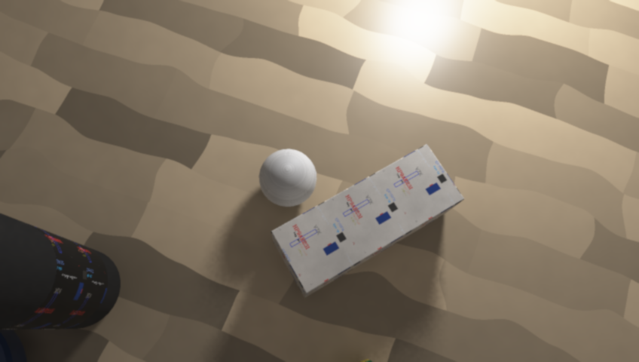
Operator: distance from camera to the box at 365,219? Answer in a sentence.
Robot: In camera coordinates, the box at 365,219 has a depth of 51.1 centimetres.
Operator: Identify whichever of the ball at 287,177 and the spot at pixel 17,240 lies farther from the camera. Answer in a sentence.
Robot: In this photo, of the ball at 287,177 and the spot at pixel 17,240, the more distant one is the ball at 287,177.
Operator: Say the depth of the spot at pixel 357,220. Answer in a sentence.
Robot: The distance between the lens and the spot at pixel 357,220 is 51.1 centimetres.
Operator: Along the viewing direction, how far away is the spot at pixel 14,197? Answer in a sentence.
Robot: The image puts the spot at pixel 14,197 at a depth of 57.1 centimetres.
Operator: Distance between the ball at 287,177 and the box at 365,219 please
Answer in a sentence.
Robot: The Euclidean distance from the ball at 287,177 to the box at 365,219 measures 9.6 centimetres.
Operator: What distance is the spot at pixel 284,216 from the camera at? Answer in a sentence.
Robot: From the lens, the spot at pixel 284,216 is about 58.1 centimetres away.
